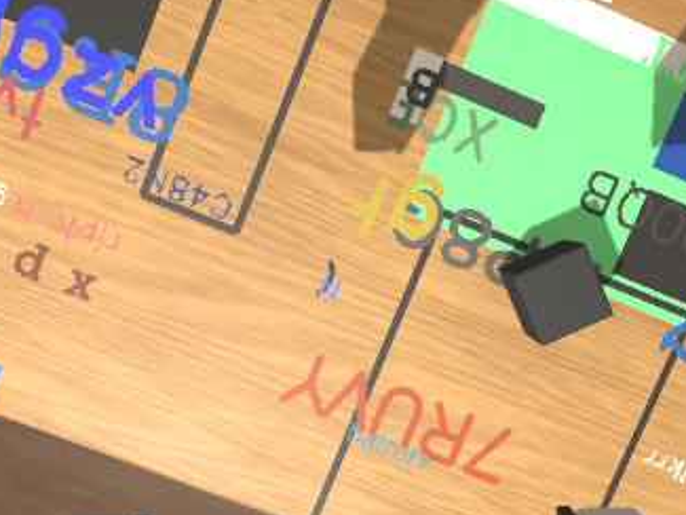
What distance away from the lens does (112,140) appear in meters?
0.264

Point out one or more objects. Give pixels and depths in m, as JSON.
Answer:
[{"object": "block", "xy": [556, 292], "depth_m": 0.244}]

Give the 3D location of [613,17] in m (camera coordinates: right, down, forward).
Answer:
(0.092, -0.081, 0.262)

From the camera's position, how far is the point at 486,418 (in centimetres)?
27.3

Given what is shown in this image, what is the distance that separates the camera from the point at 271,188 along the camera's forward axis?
26.6cm

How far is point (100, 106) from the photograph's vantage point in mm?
263

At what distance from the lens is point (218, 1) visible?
0.854 feet

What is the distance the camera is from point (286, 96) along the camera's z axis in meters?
0.263

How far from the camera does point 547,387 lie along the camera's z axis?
10.74 inches

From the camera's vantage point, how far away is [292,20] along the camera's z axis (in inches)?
10.28
